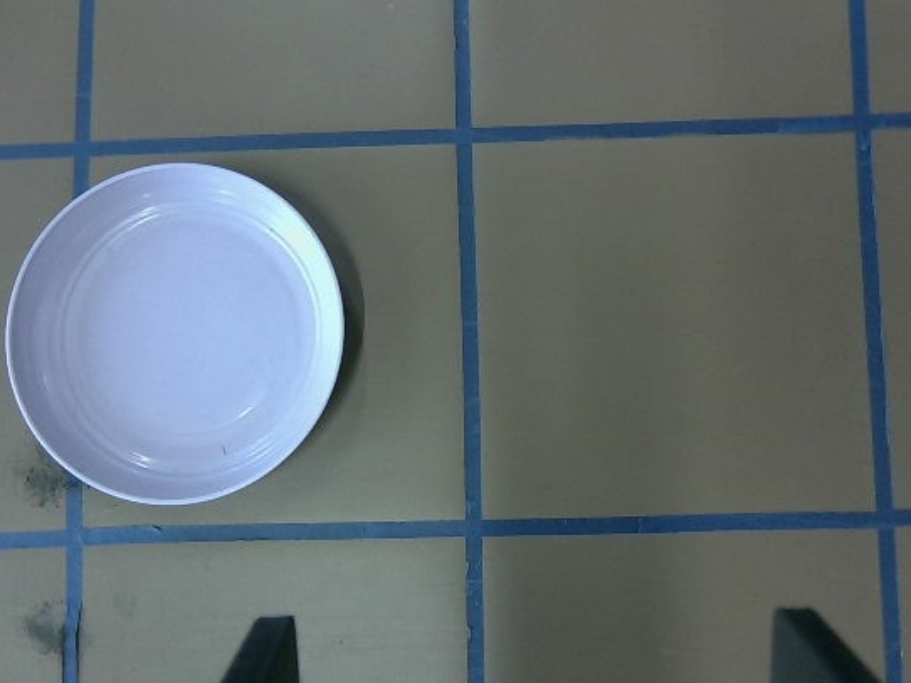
The real width of the lavender plate near (175, 330) is roughly 0.197 m.
